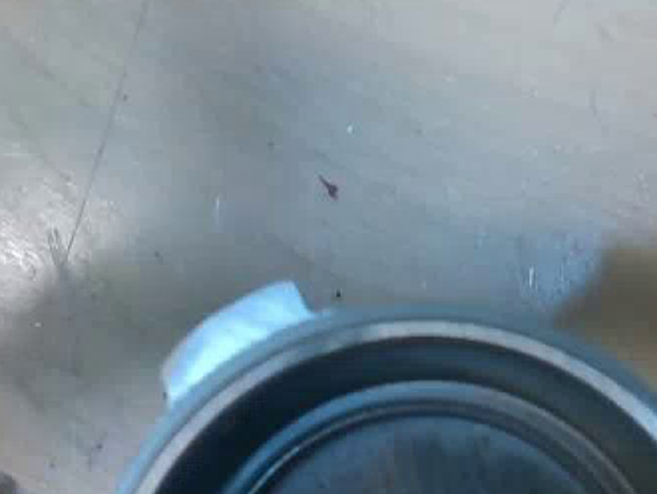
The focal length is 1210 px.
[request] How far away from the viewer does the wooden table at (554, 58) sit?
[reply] The z-distance from the camera to the wooden table at (554, 58) is 260 millimetres.
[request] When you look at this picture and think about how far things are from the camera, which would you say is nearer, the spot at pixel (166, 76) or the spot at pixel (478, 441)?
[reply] Weighing the spot at pixel (166, 76) against the spot at pixel (478, 441) for camera distance, the nearer is the spot at pixel (478, 441).
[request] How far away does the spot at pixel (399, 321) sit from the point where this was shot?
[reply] In this image, the depth of the spot at pixel (399, 321) is roughly 102 millimetres.
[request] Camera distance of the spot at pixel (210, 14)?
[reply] From the viewpoint of this photo, the spot at pixel (210, 14) is 285 millimetres away.
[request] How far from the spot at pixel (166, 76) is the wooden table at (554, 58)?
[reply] The spot at pixel (166, 76) lies at a distance from the wooden table at (554, 58) of about 90 millimetres.
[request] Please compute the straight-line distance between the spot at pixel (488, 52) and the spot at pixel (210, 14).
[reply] Between the spot at pixel (488, 52) and the spot at pixel (210, 14), the distance is 66 millimetres.
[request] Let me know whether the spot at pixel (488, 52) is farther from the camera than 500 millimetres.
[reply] No
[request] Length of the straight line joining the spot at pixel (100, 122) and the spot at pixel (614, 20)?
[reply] In the real scene, the spot at pixel (100, 122) and the spot at pixel (614, 20) are separated by 121 millimetres, point to point.
